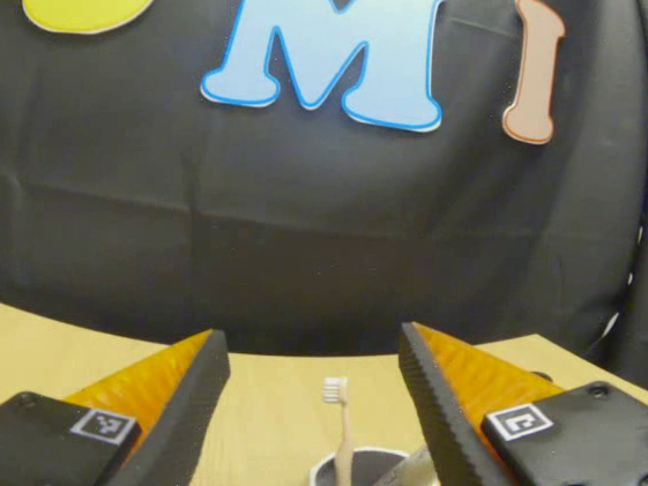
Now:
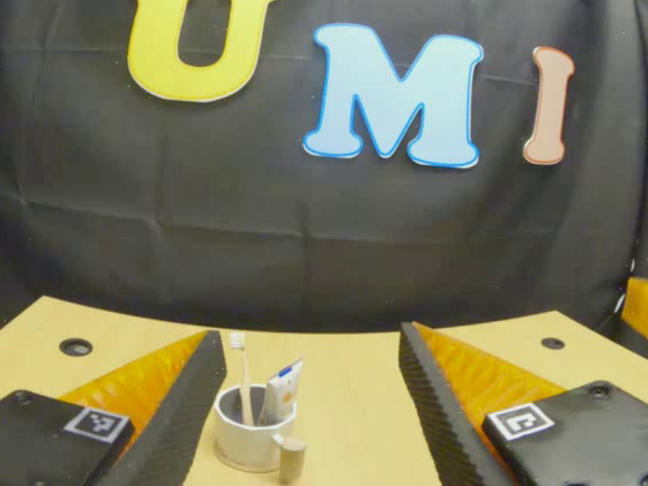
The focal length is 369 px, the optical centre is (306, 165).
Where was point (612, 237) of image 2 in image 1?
[609, 243]
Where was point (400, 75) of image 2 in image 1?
[338, 7]
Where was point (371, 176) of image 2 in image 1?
[290, 134]
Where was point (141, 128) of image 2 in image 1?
[20, 65]
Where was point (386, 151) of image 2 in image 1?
[312, 101]
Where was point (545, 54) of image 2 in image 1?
[530, 6]
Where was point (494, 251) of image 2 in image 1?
[461, 252]
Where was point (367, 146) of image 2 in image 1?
[286, 91]
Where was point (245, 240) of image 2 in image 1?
[115, 213]
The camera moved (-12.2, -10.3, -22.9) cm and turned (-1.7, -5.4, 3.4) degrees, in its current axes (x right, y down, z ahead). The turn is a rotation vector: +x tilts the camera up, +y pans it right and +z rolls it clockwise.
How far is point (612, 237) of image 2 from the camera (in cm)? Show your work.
Match in image 1: (609, 243)
Lens distortion: too large to triangulate
Depth ≈ 89.5 cm
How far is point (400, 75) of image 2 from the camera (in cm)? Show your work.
Match in image 1: (338, 7)
Lens distortion: too large to triangulate
Depth ≈ 84.4 cm
